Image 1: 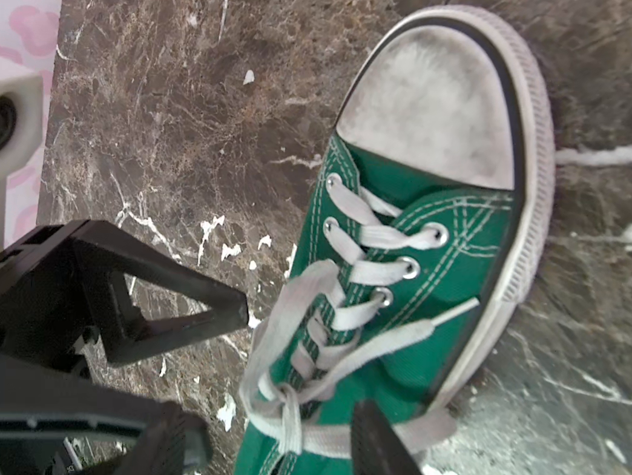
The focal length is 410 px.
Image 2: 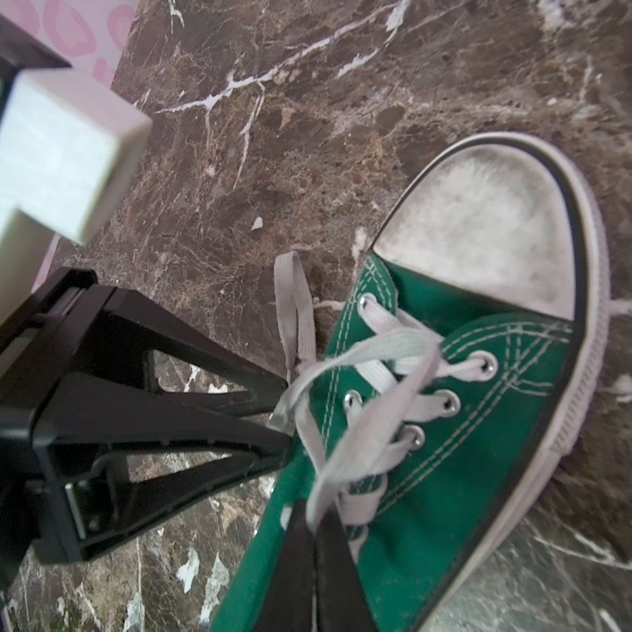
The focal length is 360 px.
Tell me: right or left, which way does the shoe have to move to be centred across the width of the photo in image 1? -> left
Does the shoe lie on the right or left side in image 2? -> right
